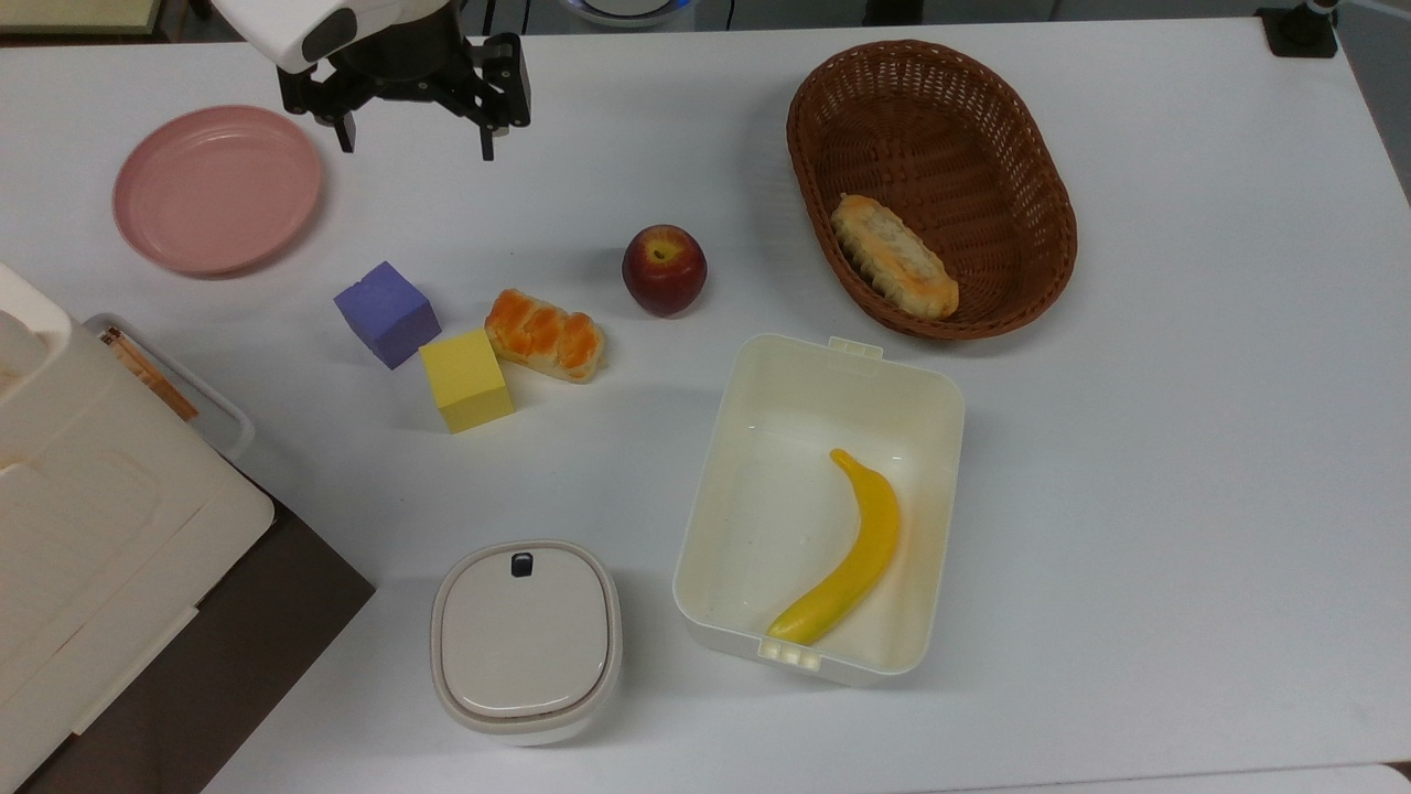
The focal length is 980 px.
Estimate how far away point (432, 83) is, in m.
0.60
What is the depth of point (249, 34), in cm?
47.5
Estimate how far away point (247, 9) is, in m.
0.47
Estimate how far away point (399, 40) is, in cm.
53.3
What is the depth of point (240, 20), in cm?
47.3
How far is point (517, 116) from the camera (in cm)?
63.6
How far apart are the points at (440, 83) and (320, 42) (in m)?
0.12
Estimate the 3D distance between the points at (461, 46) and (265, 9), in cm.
13.5
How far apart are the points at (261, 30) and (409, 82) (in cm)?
13.6
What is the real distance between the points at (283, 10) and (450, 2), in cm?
9.9
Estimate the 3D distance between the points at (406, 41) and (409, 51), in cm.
0.9
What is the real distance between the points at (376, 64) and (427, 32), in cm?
3.6
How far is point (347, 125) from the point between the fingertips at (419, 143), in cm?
4.8
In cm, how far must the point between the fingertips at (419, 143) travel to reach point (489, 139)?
5.6
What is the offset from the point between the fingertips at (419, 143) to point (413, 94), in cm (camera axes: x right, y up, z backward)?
1.6, 1.4, 6.7
